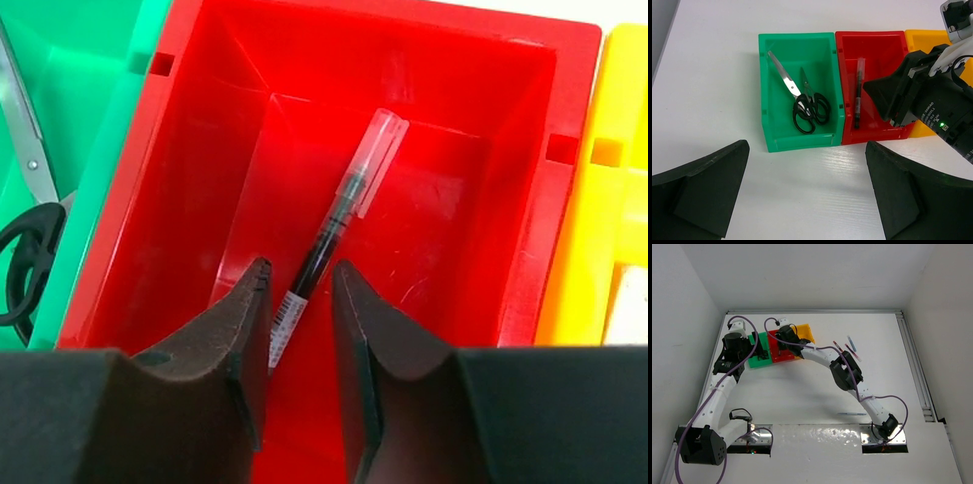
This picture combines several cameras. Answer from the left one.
What's the horizontal offset of the tan eraser seen at column 644, row 303 from the tool tip in this view? Tell me briefly. 12 centimeters to the right, approximately.
